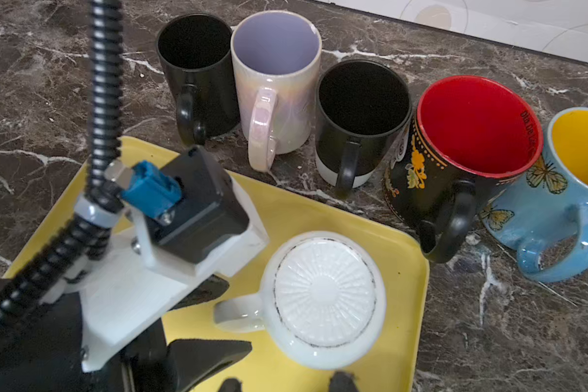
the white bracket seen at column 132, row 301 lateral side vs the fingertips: Left.
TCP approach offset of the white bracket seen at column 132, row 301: 4 cm.
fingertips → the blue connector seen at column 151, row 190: 7 cm.
